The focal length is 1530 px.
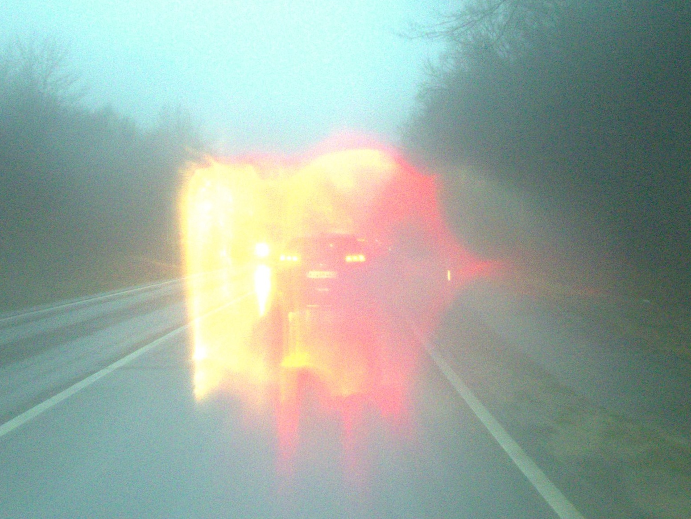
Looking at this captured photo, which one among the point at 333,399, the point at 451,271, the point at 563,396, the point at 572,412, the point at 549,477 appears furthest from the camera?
the point at 451,271

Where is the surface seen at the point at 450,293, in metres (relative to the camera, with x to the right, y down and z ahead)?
(2.04, 0.65, 29.58)

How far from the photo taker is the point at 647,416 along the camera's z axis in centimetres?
1213

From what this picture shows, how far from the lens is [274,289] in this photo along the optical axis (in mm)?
24607

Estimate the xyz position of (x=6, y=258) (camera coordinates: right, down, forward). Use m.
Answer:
(-6.71, -0.02, 30.16)

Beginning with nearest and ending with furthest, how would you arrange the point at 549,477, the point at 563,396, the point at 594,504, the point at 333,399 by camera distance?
the point at 594,504 → the point at 549,477 → the point at 563,396 → the point at 333,399

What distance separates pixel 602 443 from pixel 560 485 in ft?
7.43

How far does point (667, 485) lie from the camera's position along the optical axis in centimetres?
934

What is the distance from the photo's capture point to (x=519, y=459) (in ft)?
35.3

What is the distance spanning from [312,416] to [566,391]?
9.74 metres

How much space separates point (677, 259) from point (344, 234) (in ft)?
53.9

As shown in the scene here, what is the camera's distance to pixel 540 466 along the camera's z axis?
10006 mm

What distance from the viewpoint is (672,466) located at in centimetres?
1019

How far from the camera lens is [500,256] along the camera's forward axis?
97.2 ft

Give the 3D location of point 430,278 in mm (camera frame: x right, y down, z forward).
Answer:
(1658, 356, 29718)

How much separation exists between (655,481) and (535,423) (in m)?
3.05

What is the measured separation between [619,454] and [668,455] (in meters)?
0.59

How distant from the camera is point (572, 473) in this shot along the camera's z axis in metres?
9.80

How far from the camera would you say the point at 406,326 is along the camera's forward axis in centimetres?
2459

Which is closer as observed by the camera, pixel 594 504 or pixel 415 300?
pixel 594 504

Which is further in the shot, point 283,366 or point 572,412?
point 283,366

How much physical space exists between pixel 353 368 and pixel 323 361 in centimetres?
48
